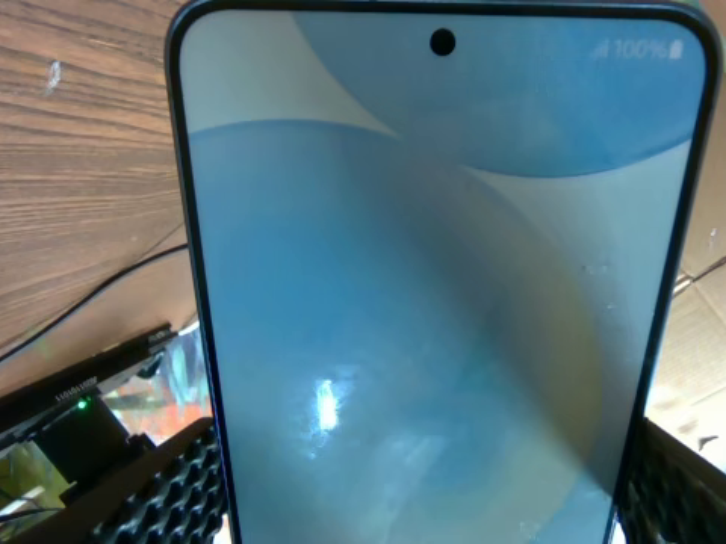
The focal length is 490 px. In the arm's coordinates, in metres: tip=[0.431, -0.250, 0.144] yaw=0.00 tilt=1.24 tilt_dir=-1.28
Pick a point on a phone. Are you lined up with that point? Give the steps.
Phone: at (440, 150)
Spot straight below the gripper: (404, 446)
Error right in the image ~ 0.037 m
Error up in the image ~ 0.021 m
Image right, in the arm's axes = (cos(yaw), sin(yaw)) = (cos(0.00), sin(0.00)) = (1.000, 0.000)
Image up, in the arm's axes = (-sin(yaw), cos(yaw)) = (0.000, 1.000)
Move = error right * image right + error up * image up = 0.037 * (1.000, 0.000) + 0.021 * (0.000, 1.000) = (0.037, 0.021) m
Target = tip + move = (0.431, -0.250) + (0.037, 0.021) = (0.468, -0.229) m
Length of the move = sqrt(0.037**2 + 0.021**2) = 0.043 m
Lined up (within 0.02 m)? 0.043 >= 0.02, so no
